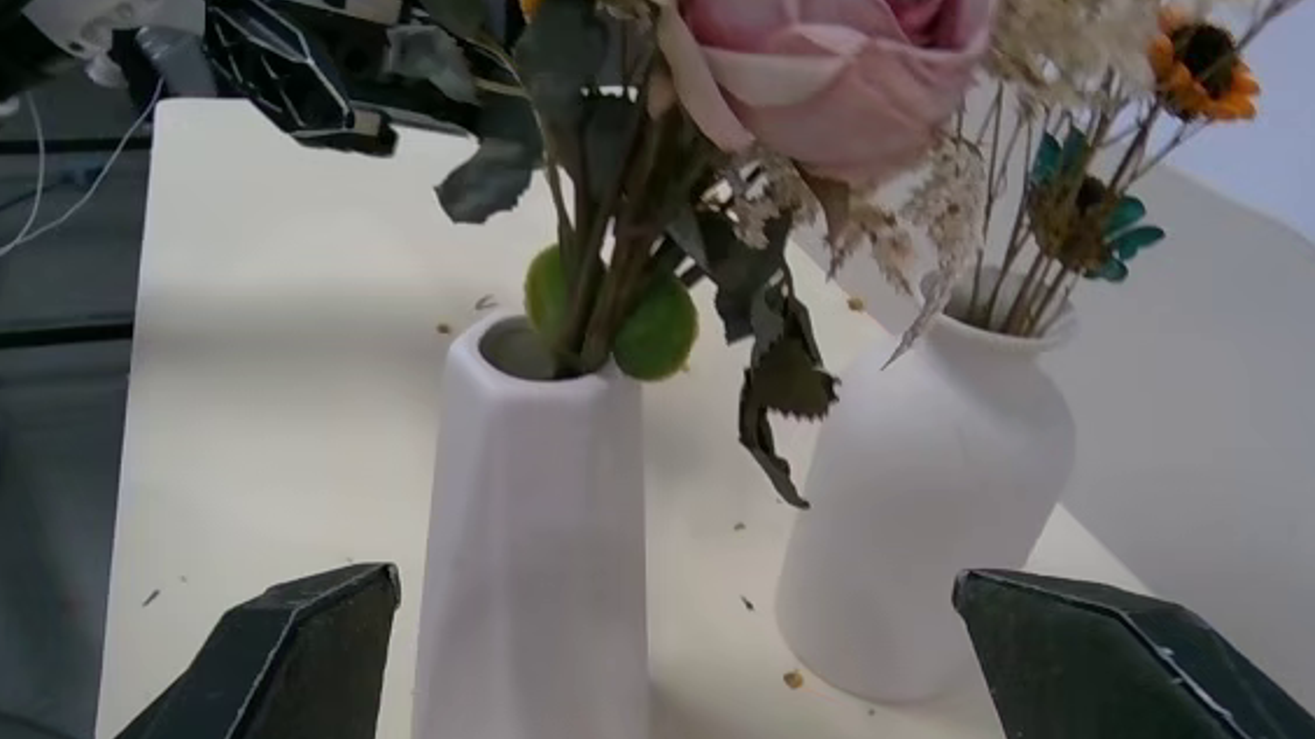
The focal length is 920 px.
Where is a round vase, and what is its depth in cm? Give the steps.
Position in the image: (922, 509)
Edges: (812, 458), (1027, 557)
Apparent size = √((1027 − 812)² + (557 − 458)²) = 237 px
Actual size ≈ 7.6 cm
Distance = focal length × actual size / apparent size = 920 × 7.6 / 237 = 29.5 cm
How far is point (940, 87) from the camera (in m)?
0.155
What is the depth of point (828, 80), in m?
0.149
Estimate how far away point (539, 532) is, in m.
0.223
